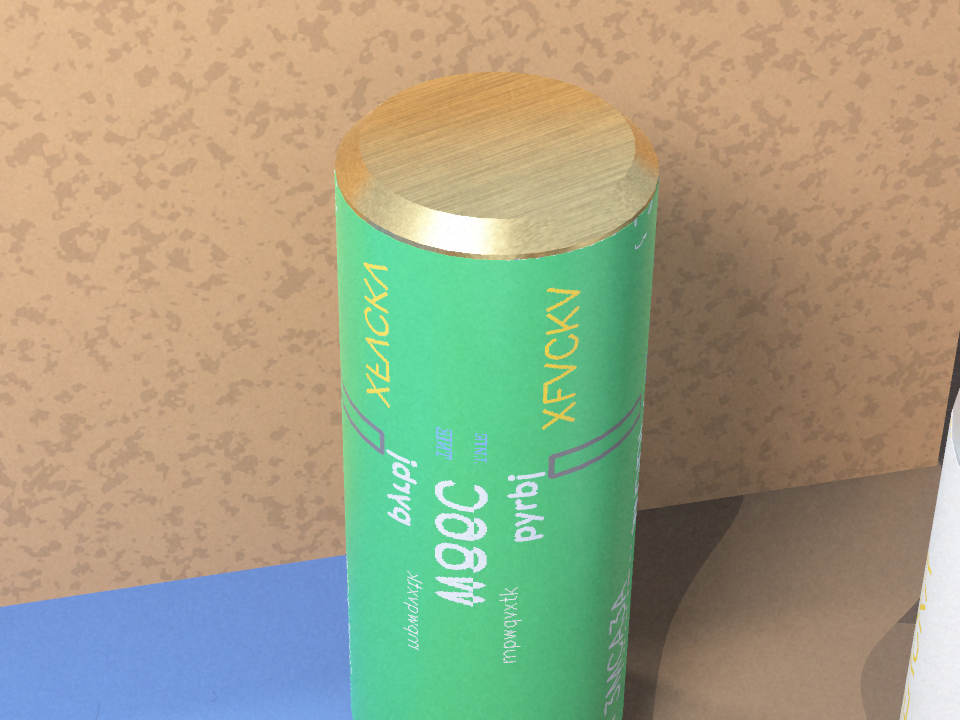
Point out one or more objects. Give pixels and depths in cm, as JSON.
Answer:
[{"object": "can", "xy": [492, 396], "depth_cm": 38.0}]

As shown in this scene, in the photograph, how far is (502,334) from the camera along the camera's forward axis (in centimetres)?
37.3

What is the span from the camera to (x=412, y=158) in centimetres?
37.8

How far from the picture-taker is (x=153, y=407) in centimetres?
46.6

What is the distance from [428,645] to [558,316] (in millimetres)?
76

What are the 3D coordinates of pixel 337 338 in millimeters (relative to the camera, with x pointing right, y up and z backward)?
(-28, 4, -467)

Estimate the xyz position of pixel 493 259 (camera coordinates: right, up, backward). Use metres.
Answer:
(0.002, 0.016, -0.364)

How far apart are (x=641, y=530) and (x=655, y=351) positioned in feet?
0.14

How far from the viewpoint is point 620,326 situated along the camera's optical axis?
15.10 inches

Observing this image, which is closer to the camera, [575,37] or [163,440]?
[575,37]

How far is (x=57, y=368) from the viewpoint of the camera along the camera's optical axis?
455mm

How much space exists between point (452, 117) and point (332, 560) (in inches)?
5.59

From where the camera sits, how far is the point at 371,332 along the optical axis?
384 millimetres

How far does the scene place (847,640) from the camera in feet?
1.58

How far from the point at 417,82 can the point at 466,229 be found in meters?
0.08

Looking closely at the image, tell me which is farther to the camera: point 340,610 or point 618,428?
point 340,610

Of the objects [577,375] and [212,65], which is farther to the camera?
[212,65]

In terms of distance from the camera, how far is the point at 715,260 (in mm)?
478
